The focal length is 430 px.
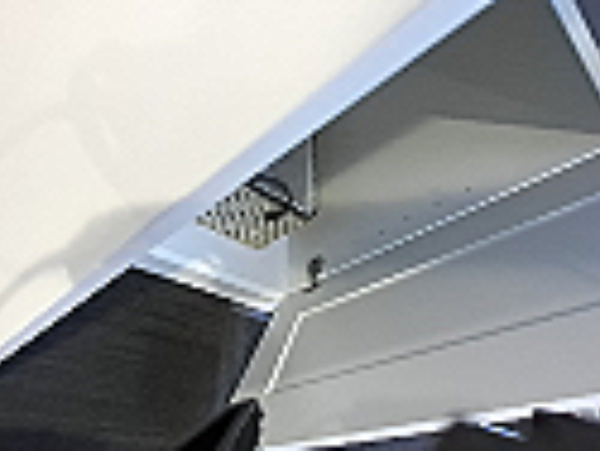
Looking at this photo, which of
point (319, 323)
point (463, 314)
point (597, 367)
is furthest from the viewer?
point (319, 323)

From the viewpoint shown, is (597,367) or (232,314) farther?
(232,314)

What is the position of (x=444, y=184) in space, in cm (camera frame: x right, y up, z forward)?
(27.7, 7.8, 82.2)

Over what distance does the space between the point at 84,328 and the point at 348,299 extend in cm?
48.1

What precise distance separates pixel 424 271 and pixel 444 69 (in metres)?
0.466

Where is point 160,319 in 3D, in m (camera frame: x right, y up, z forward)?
(-0.281, -0.190, 0.874)

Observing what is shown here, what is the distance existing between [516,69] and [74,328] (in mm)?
916

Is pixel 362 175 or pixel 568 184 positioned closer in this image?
pixel 568 184

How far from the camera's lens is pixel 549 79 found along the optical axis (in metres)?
0.727

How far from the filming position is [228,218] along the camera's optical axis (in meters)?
0.919

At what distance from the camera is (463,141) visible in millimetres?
821

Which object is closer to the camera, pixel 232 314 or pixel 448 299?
pixel 448 299

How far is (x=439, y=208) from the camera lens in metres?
0.810

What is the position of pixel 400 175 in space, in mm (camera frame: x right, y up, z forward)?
(214, 107, 913)

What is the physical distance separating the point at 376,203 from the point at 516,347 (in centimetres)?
50.4

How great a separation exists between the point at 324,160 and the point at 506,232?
575 mm

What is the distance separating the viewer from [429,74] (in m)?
0.950

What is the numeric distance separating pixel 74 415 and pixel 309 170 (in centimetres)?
66.4

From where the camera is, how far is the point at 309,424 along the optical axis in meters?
0.618

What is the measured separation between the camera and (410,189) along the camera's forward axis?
2.891ft

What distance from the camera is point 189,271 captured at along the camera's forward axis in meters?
0.902

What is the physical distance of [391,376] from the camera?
581 millimetres

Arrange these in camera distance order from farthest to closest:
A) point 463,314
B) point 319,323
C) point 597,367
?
point 319,323 > point 463,314 > point 597,367
